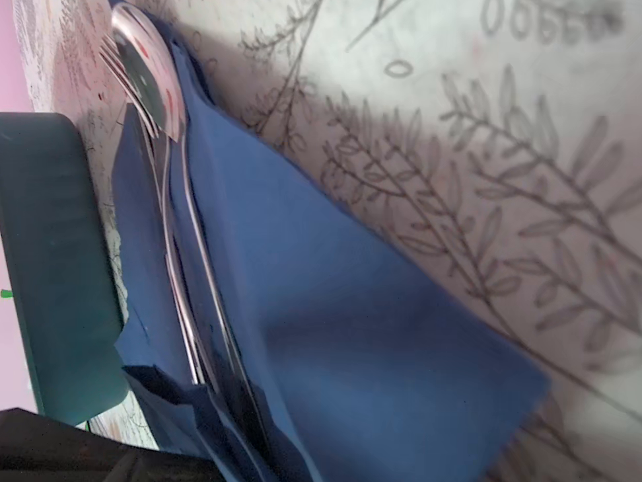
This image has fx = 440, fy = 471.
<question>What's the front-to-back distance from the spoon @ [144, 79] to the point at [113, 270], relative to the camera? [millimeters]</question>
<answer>I'd say 168 mm.</answer>
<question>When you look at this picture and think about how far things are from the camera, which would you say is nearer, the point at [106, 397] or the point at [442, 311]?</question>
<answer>It's the point at [442, 311].</answer>
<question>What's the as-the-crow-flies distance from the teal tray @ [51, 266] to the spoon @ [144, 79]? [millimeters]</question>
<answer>Approximately 196 mm.</answer>
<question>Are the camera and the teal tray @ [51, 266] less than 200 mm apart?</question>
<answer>nope</answer>
